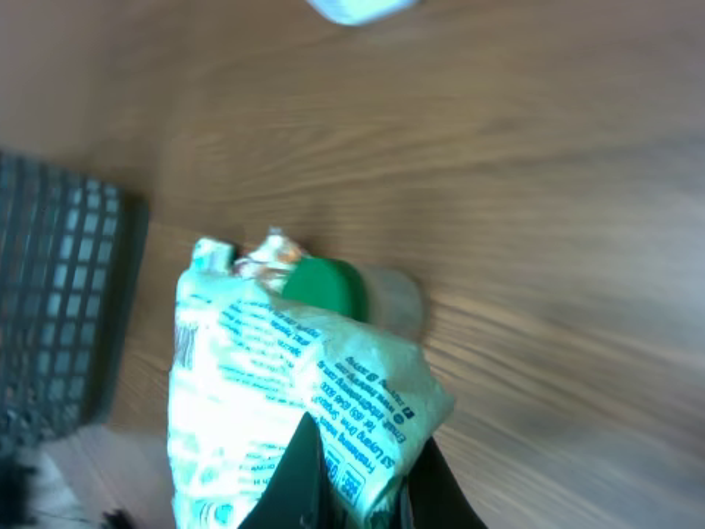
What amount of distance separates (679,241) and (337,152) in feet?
0.911

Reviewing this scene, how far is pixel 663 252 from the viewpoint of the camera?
23.7 centimetres

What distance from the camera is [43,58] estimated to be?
1076 millimetres

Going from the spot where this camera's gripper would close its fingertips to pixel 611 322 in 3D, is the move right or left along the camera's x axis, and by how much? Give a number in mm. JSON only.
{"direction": "right", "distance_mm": 135}

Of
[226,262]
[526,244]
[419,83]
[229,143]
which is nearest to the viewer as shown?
[526,244]

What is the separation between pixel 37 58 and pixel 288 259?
3.323ft

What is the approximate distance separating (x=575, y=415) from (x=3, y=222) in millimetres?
594

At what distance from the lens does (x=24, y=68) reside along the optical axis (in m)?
1.058

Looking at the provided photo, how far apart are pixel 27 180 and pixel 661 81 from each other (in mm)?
611

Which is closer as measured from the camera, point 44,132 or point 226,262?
point 226,262

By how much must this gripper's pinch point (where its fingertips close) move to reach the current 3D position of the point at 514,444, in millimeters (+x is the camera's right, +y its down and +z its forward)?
(91, 72, 182)

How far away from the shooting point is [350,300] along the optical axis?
27.3cm

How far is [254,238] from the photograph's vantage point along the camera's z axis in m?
0.492

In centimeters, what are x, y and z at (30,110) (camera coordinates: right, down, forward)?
(-71.6, -34.2, 109.3)

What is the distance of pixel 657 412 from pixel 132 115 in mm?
815

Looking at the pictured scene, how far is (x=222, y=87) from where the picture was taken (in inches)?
23.27

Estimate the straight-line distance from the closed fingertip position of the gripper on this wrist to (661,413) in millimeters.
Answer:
203

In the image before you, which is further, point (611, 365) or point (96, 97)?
point (96, 97)

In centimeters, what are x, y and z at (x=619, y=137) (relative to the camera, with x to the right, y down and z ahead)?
(15.1, -7.2, 26.0)

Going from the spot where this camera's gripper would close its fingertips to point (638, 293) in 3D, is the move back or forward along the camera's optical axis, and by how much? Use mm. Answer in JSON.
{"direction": "forward", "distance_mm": 147}

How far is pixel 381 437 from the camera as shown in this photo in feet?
0.237

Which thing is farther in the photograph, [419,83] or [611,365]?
[419,83]

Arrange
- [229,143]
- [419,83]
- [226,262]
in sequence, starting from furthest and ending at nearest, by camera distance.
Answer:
[229,143], [226,262], [419,83]

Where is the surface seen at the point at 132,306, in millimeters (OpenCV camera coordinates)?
(-301, 58, 672)

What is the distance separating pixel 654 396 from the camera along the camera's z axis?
0.756 feet

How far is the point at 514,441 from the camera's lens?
0.277 metres

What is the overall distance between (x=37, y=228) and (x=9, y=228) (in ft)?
0.089
